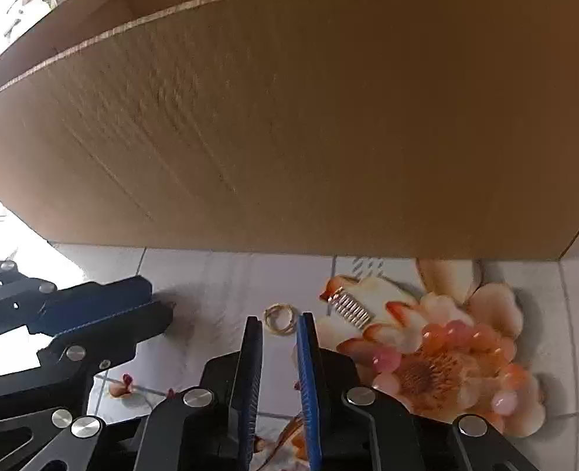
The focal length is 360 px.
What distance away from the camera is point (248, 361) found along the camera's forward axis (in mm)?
92

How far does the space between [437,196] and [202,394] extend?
8.4 centimetres

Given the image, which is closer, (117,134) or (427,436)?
(427,436)

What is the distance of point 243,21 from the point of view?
61 mm

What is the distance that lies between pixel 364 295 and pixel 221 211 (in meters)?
0.062

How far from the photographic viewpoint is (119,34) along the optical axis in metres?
0.065

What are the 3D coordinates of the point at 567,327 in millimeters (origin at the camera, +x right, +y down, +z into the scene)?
(106, 34, 104)

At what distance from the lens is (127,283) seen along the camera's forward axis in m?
0.145

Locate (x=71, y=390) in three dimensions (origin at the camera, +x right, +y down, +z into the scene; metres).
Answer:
(-0.071, 0.050, 0.094)

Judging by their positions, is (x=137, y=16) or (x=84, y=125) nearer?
(x=84, y=125)

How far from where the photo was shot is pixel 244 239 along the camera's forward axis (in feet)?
0.480

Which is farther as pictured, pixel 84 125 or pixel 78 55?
pixel 84 125

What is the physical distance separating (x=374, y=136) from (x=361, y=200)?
2.9cm

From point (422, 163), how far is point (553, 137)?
0.037 metres

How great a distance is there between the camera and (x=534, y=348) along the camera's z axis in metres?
0.105

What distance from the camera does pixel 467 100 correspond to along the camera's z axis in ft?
0.225

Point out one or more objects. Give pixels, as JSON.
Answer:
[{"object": "gold ring", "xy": [280, 318]}]

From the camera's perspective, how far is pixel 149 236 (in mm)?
162
